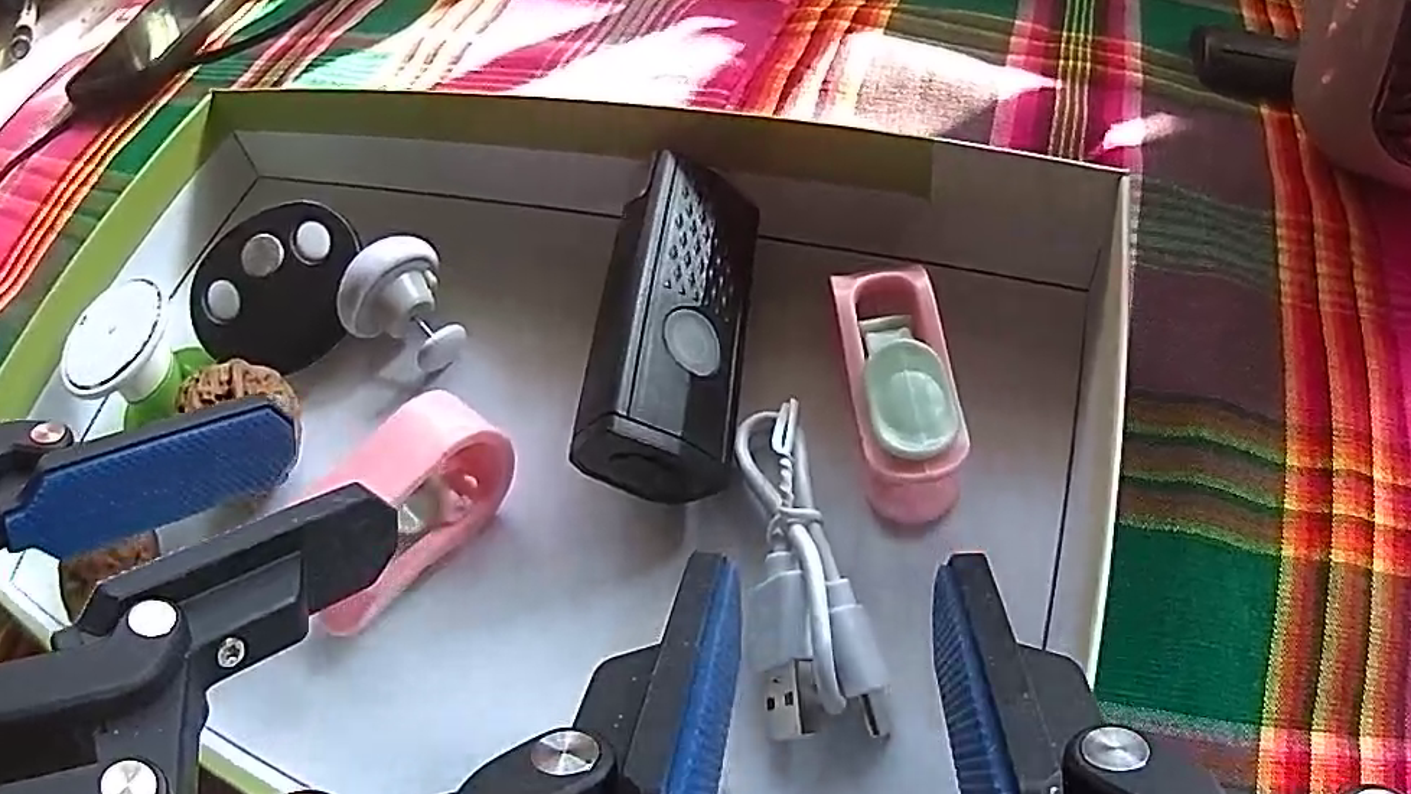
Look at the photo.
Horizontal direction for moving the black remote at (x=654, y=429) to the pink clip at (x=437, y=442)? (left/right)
Left.
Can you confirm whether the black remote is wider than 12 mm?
Yes.
